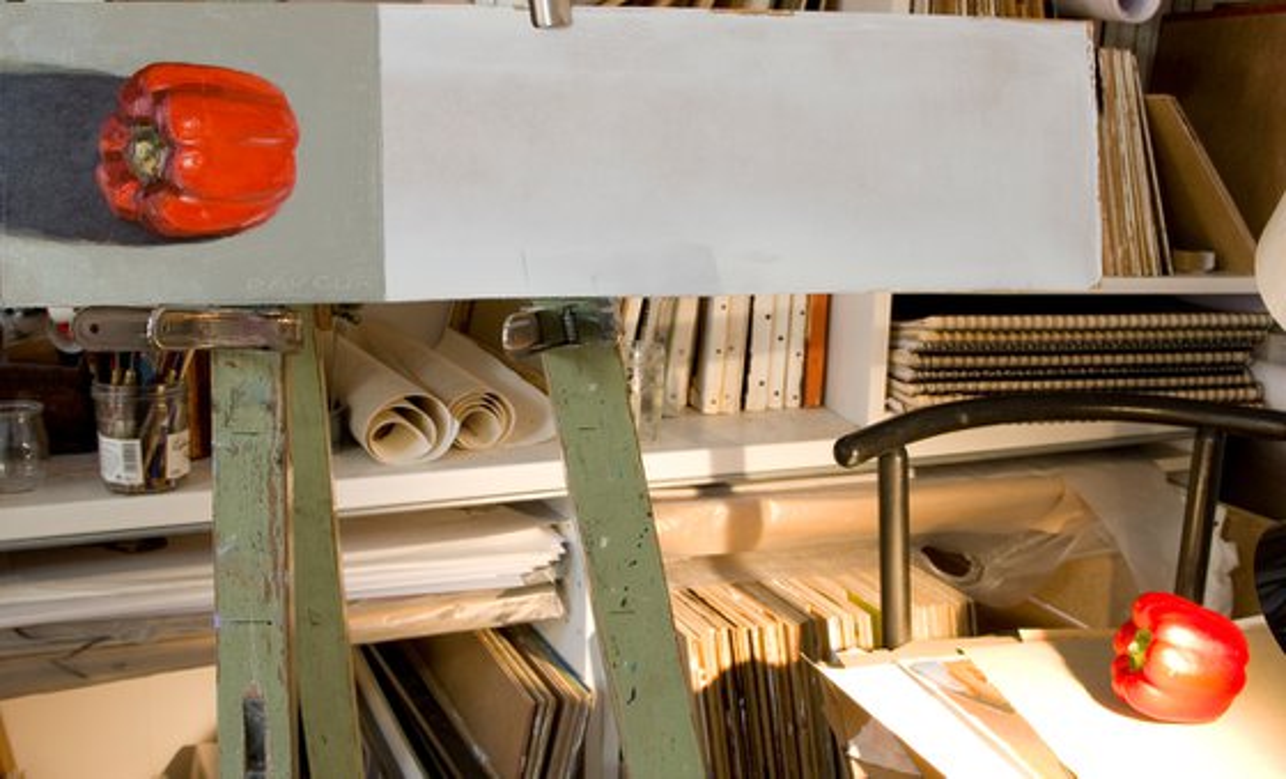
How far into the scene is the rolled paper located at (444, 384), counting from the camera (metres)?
1.8 m

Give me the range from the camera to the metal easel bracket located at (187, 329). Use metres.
1.3 m

